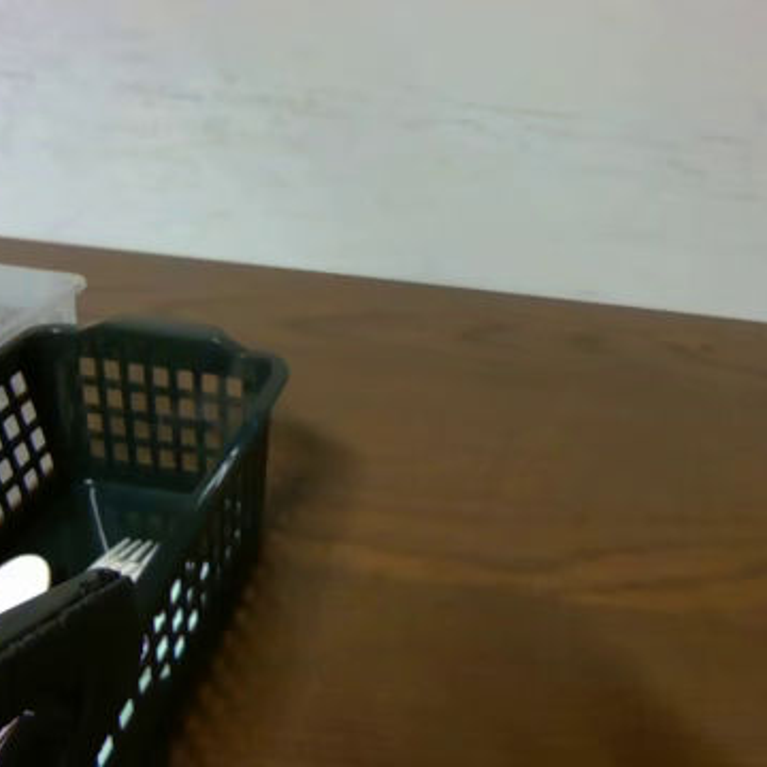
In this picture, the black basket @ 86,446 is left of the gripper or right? left
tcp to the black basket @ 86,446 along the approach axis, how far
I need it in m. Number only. 0.220
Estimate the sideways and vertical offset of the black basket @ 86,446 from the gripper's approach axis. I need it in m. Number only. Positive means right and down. (-0.182, 0.098)
